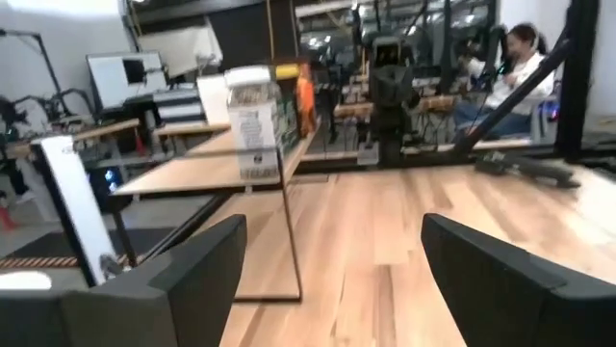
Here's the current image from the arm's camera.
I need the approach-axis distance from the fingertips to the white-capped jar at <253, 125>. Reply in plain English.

The fingertips would come level with the white-capped jar at <253, 125> after a forward move of 20.6 centimeters.

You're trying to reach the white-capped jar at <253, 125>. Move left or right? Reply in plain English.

In the photo, the white-capped jar at <253, 125> is found to the left of the gripper.

